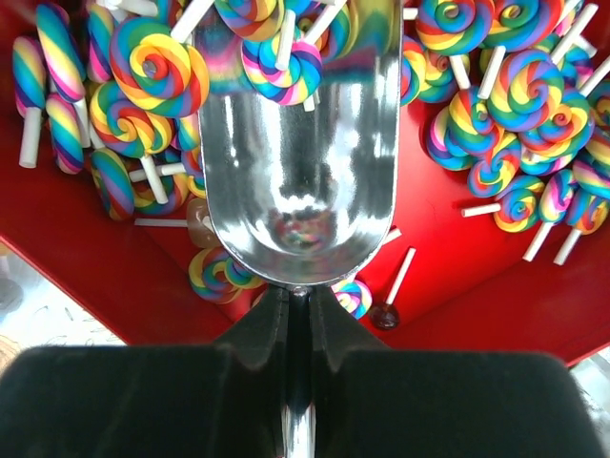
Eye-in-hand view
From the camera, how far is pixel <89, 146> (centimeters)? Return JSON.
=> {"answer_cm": 12.6}
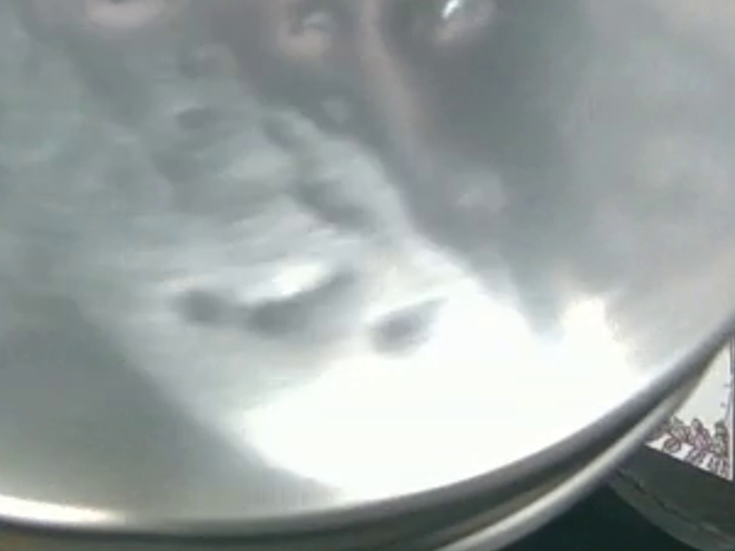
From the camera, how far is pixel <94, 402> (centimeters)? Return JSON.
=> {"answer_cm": 4.7}
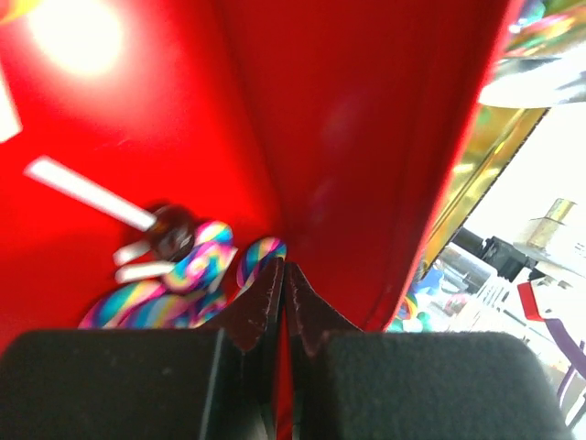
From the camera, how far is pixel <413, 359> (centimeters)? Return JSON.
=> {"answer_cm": 3.2}
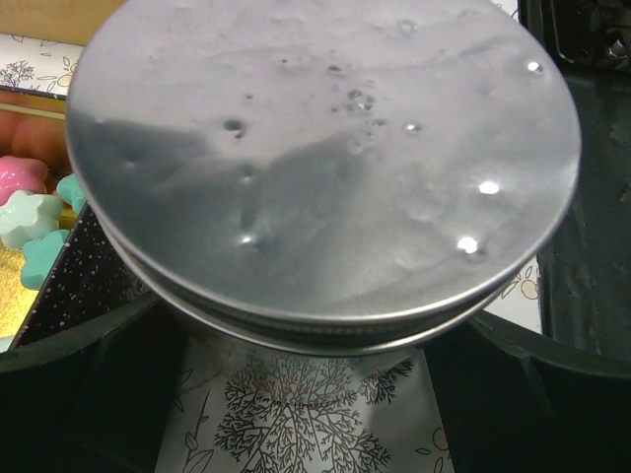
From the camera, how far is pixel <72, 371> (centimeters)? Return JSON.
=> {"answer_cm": 7.4}
